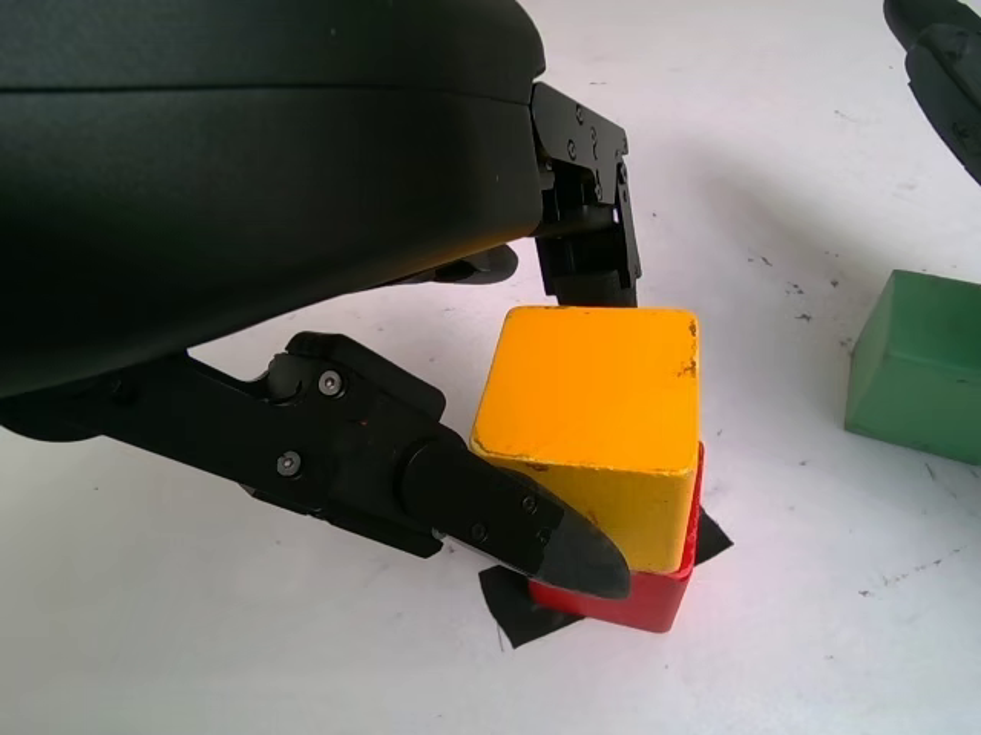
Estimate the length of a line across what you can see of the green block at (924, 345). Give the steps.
Physical size ≈ 5.7 cm
Endpoints: (912, 446), (933, 276)
Apparent size = √((933 - 912)² + (446 - 276)²) = 171 px
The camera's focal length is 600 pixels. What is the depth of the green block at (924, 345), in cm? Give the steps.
Distance = focal length · physical size / apparent size = 600 · 5.7 / 171 = 20.0 cm
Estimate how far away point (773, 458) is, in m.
0.205
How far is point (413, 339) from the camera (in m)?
0.241
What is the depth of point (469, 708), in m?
0.174
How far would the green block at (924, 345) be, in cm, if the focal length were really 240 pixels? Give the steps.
Distance = focal length · physical size / apparent size = 240 · 5.7 / 171 = 8.0 cm
